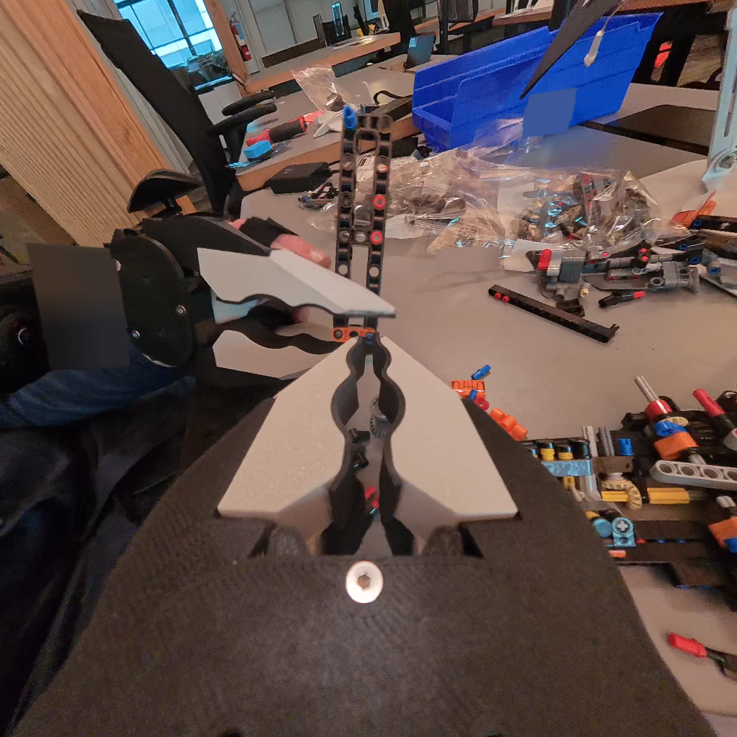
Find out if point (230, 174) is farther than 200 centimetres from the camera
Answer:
No.
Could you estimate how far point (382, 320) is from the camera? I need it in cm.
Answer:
30.0 centimetres.
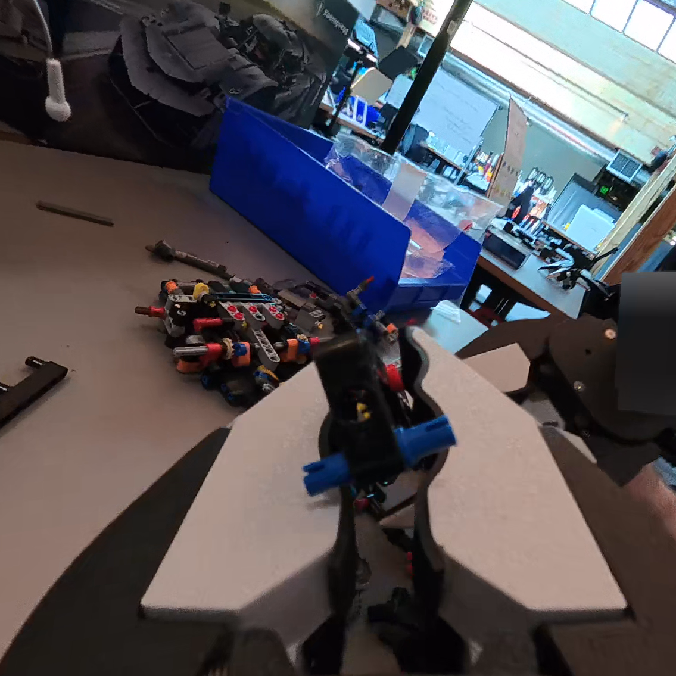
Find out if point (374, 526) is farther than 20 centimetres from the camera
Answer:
Yes.
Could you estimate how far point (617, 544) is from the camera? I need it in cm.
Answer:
6.5 centimetres.
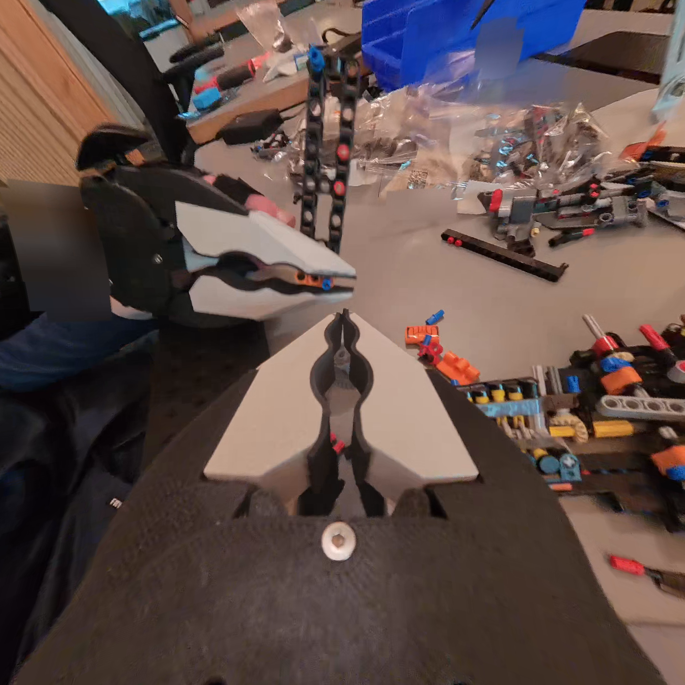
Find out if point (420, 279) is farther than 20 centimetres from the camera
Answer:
Yes.
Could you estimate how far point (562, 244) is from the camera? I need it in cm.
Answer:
23.3 centimetres.
